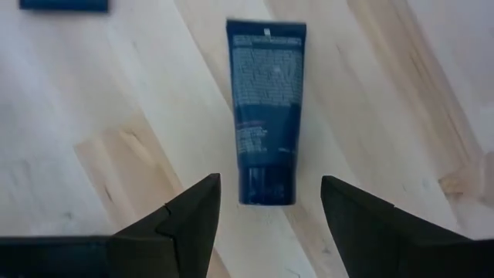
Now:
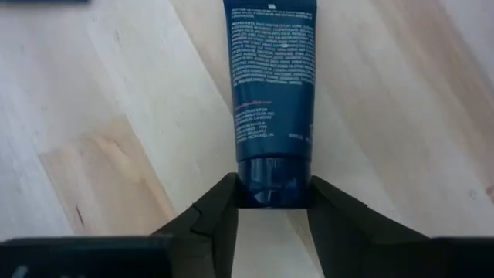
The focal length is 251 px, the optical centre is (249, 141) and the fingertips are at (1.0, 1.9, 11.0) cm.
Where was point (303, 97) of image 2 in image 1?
[291, 117]
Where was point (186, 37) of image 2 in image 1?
[194, 46]
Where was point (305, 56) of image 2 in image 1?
[294, 79]
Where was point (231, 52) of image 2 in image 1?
[233, 75]
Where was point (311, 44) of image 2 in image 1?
[299, 68]
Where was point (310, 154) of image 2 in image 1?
[296, 163]
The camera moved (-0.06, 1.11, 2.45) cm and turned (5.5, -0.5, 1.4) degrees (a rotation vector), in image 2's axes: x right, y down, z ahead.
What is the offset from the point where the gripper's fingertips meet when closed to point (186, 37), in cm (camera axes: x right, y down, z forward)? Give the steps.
In image 1: (194, 46)
Lens distortion: small
With the camera's turn undone = (194, 46) rotated by (-5.5, 0.5, -1.4) degrees = (196, 74)
Disparity in y = 74 − 37 = 37 px
Pixels from centre = 74 − 141 = -67 px
Depth = (focal length × move down − pixels from centre × move ahead) ÷ disparity = (251 × 1.11 − (-67) × 2.45) ÷ 37 = (278.61 − (-164.15)) ÷ 37 = 442.76 ÷ 37 = 12.0 cm
Right of the camera = (x − centre x) × depth ÷ focal length = (186 − 249) × 12.0 ÷ 251 = -3.0 cm
Down from the camera = (y − centre y) × depth ÷ focal length = (37 − 141) × 12.0 ÷ 251 = -5.0 cm
From the fingertips = (right, down, depth) − fingertips = (-3.0, -5.0, 12.0) − (1.0, 1.9, 11.0) = (-4.0, -6.9, 1.0) cm
Between the fingers? no
